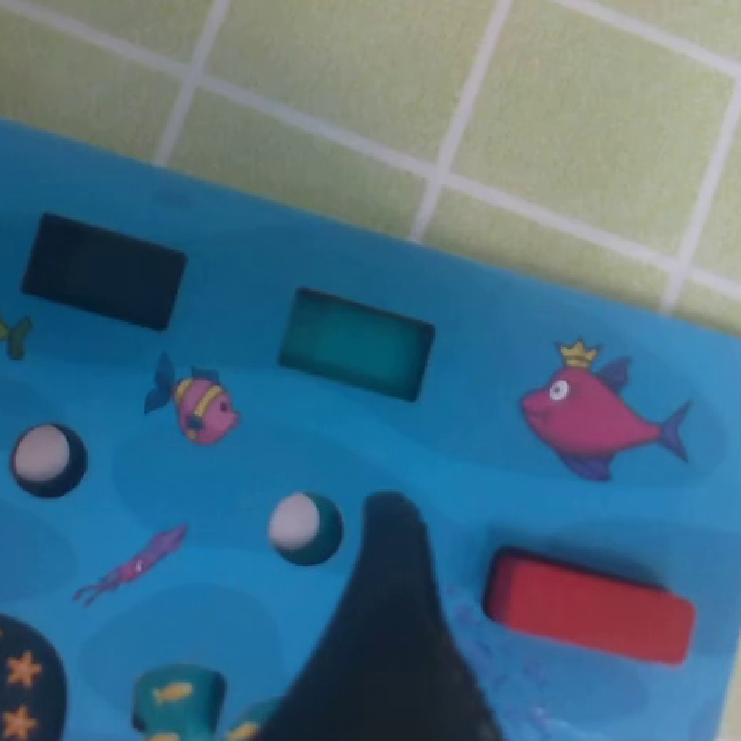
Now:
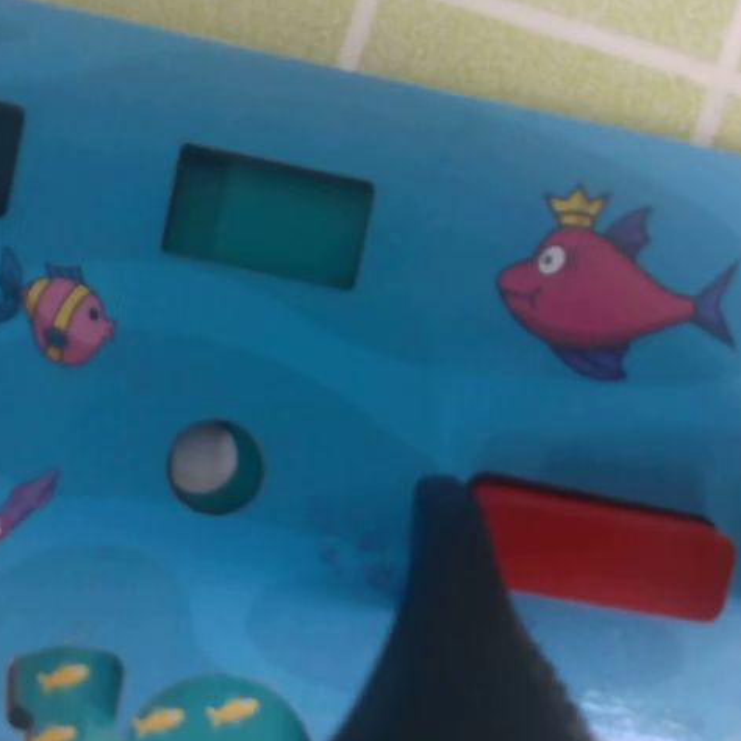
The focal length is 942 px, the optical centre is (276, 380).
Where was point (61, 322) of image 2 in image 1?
[199, 412]
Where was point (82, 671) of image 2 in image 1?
[187, 688]
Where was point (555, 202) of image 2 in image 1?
[563, 349]
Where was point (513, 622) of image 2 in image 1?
on the gripper
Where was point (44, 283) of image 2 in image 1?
[189, 381]
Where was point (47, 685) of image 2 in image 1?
[159, 698]
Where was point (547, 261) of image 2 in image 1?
[556, 391]
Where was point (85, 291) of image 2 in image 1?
[219, 389]
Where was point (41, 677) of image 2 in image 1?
[155, 691]
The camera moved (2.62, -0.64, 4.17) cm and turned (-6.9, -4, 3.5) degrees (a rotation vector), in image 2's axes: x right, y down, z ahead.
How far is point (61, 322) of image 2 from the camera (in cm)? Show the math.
Match in image 1: (199, 412)
Lens distortion: small
Without the rotation = (199, 412) rotated by (6.9, 4, -3.5) degrees = (263, 301)
Parallax in x = 263 - 61 = 202 px
Pixels from centre = 263 - 276 = -13 px
Depth = (focal length * move right - pixels from centre * move ahead) / parallax = (942 * 2.62 - (-13) * 4.17) / 202 = (2468.04 - (-54.21)) / 202 = 2522.25 / 202 = 12.5 cm
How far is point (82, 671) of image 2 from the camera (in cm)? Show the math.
Match in image 1: (187, 688)
Lens distortion: small
Without the rotation = (187, 688) rotated by (6.9, 4, -3.5) degrees = (270, 568)
Parallax in x = 270 - 82 = 188 px
Pixels from centre = 270 - 276 = -6 px
Depth = (focal length * move right - pixels from centre * move ahead) / parallax = (942 * 2.62 - (-6) * 4.17) / 188 = (2468.04 - (-25.02)) / 188 = 2493.06 / 188 = 13.3 cm
